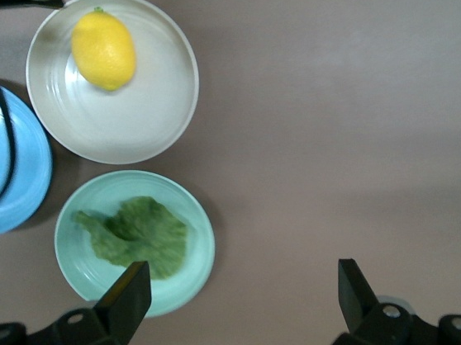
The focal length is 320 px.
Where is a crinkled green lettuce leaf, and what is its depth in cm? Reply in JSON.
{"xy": [144, 233], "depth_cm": 41.6}
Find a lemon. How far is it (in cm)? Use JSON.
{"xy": [103, 52], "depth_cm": 34.7}
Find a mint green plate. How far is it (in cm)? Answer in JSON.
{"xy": [88, 274], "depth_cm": 41.8}
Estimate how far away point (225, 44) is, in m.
0.399
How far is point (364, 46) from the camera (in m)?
0.406
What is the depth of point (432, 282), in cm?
45.6
